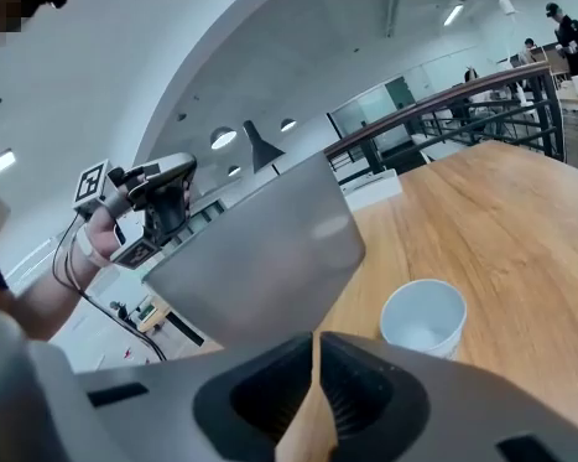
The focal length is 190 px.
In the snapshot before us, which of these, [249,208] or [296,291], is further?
[296,291]

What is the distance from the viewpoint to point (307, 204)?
0.286m

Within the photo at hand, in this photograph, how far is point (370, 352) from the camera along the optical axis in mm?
66

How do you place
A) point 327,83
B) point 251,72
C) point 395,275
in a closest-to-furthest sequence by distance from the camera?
point 395,275 → point 251,72 → point 327,83

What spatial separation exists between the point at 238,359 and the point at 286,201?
22.0cm

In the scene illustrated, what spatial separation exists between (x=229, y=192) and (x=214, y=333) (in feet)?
20.372

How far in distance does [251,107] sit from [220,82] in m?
1.316

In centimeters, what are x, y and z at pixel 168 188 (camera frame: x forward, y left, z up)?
(24.7, 17.2, 6.0)

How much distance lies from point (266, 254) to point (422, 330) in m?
0.216

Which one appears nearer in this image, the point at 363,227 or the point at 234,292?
the point at 234,292

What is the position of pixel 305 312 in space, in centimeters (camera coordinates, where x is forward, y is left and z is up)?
(27.9, -2.3, -13.0)

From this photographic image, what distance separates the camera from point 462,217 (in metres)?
0.276

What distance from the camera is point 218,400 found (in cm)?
4.3

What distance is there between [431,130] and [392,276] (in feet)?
16.897

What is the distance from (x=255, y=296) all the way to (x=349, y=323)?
0.154m

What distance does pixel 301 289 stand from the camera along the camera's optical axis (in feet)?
0.908

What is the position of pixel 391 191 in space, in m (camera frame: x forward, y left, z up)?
(0.553, -0.336, 0.135)

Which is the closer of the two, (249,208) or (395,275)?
(249,208)

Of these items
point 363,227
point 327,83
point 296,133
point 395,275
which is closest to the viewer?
point 395,275

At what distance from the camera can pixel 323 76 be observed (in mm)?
4140

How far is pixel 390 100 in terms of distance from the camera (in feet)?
15.062

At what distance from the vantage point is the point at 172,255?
7.29 inches

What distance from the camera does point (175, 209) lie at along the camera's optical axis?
256 mm
